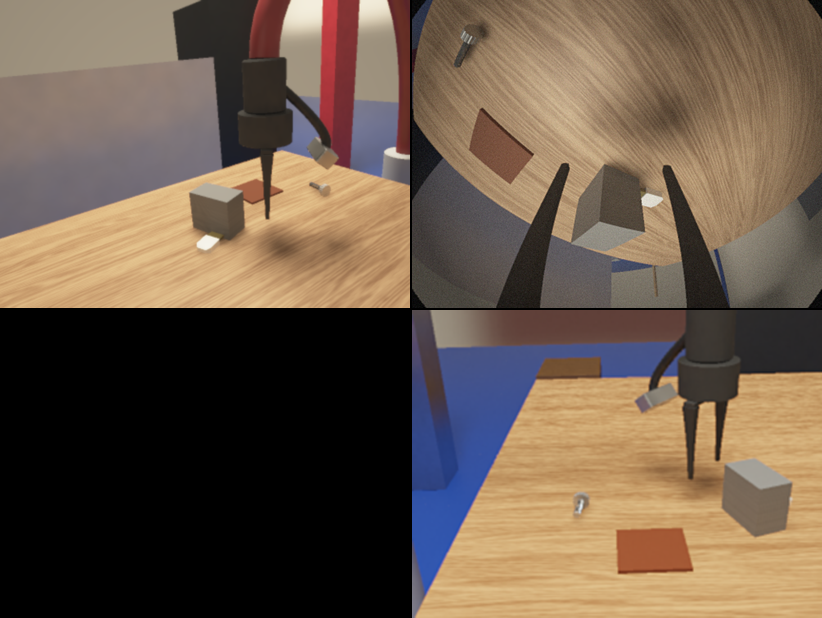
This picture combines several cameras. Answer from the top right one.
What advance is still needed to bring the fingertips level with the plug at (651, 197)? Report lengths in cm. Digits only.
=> 3.5
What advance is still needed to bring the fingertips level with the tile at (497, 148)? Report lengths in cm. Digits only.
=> 3.8
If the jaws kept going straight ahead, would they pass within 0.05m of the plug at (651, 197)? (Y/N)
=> N
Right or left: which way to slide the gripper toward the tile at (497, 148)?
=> left
